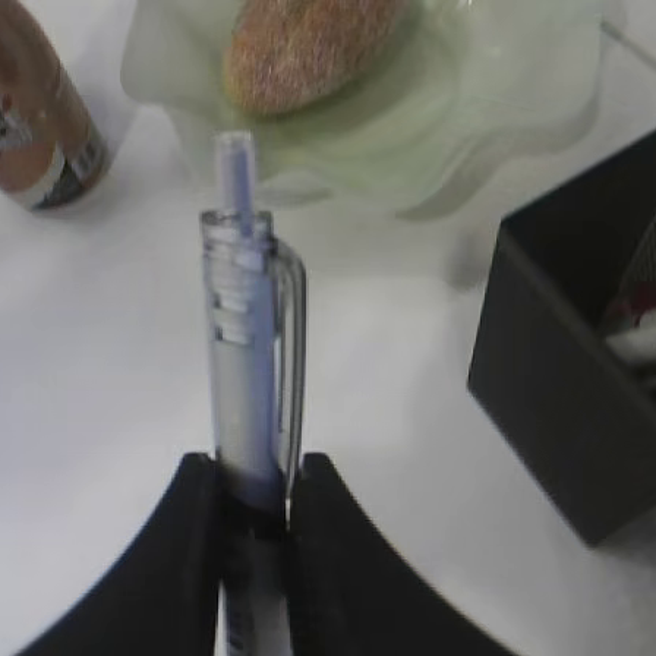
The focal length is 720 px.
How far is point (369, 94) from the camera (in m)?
0.358
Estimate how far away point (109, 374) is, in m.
0.322
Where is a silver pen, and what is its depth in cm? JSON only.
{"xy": [252, 274], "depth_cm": 10.5}
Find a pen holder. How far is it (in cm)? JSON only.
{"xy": [608, 453], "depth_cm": 19.9}
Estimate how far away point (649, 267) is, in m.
0.254
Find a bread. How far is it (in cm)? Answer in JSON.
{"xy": [295, 51], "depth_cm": 31.9}
